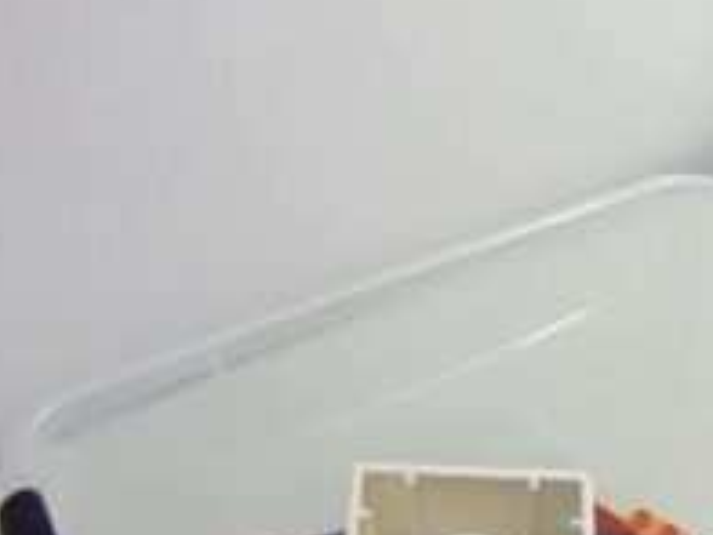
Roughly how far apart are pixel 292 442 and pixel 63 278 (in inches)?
10.32

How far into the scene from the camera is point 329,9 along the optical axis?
49.9cm

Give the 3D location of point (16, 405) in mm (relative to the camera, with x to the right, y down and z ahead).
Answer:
(-212, 81, 474)

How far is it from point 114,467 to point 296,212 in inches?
12.92

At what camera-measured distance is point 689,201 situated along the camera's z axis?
312 millimetres

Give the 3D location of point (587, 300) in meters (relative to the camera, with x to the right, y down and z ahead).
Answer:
(0.088, 0.012, 0.305)

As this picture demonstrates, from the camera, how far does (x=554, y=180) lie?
0.657m

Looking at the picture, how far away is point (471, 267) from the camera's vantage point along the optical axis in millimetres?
275

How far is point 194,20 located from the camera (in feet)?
1.487

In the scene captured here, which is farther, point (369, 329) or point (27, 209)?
point (27, 209)

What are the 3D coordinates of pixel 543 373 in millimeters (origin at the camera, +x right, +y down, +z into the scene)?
(70, 40, 304)

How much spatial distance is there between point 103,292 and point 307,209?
0.474 feet

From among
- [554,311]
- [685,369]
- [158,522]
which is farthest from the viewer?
[685,369]

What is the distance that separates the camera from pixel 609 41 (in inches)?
24.77

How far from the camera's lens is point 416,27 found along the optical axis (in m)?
0.535

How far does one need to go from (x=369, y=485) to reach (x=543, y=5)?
1.790 feet

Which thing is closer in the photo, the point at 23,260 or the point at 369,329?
the point at 369,329

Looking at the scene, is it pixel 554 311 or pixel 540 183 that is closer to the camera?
pixel 554 311

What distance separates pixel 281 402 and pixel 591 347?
0.130 metres

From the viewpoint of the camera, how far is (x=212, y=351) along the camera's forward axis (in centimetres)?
23.9

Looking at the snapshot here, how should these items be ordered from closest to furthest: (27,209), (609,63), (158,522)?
(158,522) → (27,209) → (609,63)

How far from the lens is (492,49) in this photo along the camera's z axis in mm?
575

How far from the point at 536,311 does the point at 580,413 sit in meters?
0.057
